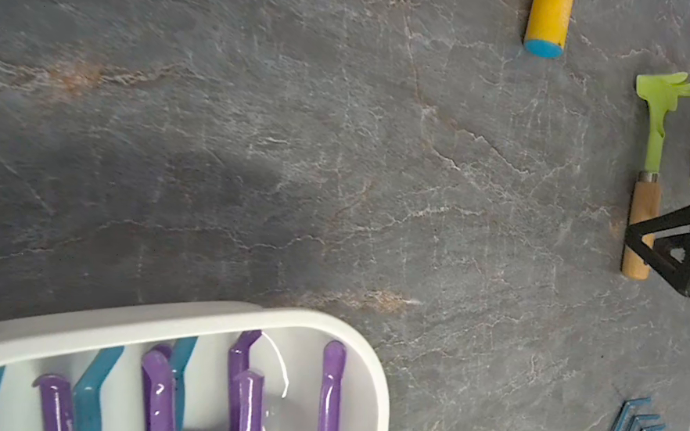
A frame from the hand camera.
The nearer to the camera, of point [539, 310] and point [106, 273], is point [106, 273].
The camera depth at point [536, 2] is 316 mm.
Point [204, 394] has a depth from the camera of 245 mm.
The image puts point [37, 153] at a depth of 214 mm.
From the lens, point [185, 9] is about 232 mm away.
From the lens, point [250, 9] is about 243 mm away.
